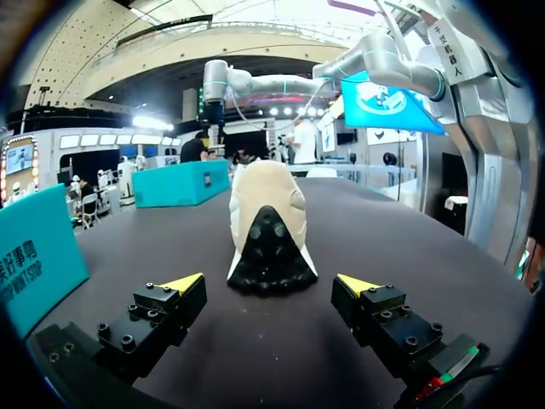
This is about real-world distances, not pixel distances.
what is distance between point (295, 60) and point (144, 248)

611.2 cm

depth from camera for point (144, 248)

25.5 cm

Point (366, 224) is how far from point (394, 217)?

9.5 cm

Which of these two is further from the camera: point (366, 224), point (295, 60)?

point (295, 60)

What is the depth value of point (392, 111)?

117.5 cm

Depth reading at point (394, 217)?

33.7 cm

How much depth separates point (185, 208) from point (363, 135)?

376.7 cm

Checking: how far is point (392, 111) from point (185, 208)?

175.8 cm

